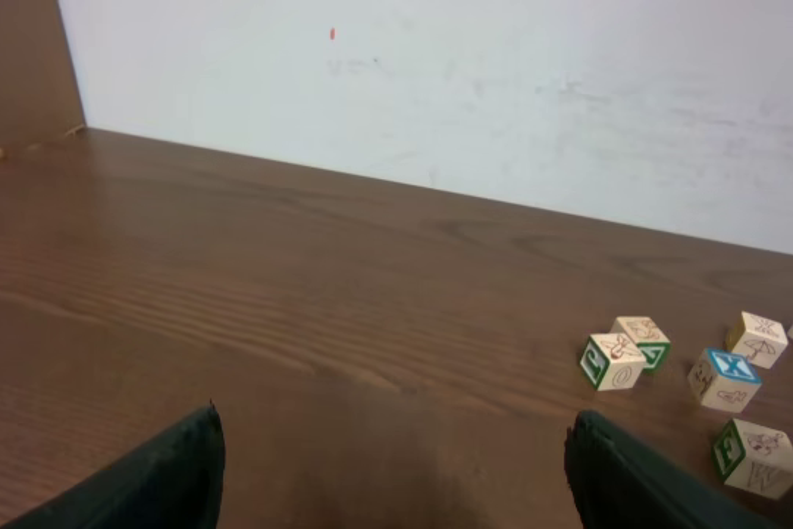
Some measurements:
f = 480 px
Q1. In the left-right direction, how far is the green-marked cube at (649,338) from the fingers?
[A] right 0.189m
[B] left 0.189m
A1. [A]

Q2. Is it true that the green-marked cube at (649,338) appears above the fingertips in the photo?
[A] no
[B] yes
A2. [B]

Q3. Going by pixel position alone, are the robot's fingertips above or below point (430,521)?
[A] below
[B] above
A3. [B]

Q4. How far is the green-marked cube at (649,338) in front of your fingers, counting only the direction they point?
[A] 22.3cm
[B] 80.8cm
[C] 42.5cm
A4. [A]

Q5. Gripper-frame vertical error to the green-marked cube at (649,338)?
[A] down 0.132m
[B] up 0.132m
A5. [A]

